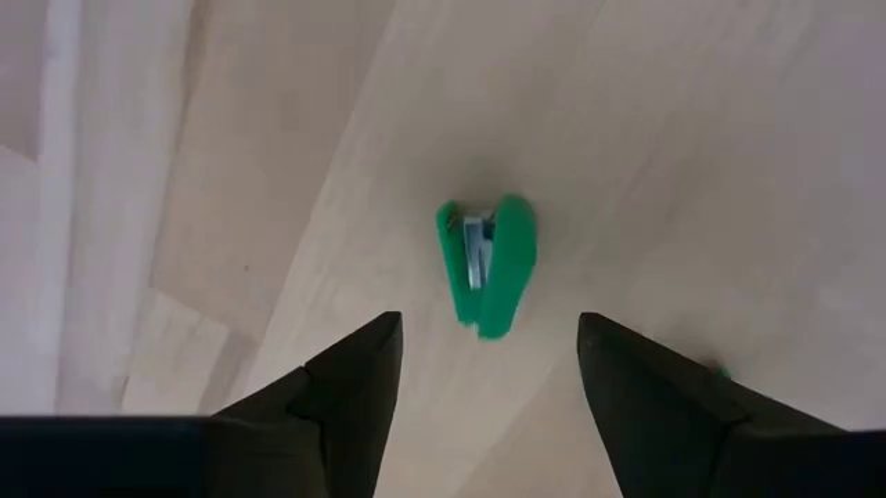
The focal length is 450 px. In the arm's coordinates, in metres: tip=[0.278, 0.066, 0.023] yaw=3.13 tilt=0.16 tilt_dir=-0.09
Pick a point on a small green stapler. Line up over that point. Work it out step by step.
Small green stapler: at (487, 263)
Spot straight below the gripper: (495, 289)
Gap right in the image ≈ -0.002 m
Gap up in the image ≈ 0.007 m
Image right, in the arm's axes = (cos(yaw), sin(yaw)) = (cos(3.13), sin(3.13)) = (-1.000, 0.012)
Image up, in the arm's axes = (-sin(yaw), cos(yaw)) = (-0.012, -1.000)
Move = gap right × image right + gap up × image up = -0.002 × (-1.000, 0.012) + 0.007 × (-0.012, -1.000) = (0.002, -0.007) m
Target = tip + move = (0.278, 0.066) + (0.002, -0.007) = (0.280, 0.059) m
Distance to move = √(0.002² + (-0.007)²) = 0.007 m
Lined up already (within 0.02 m)? 0.007 < 0.02, so yes
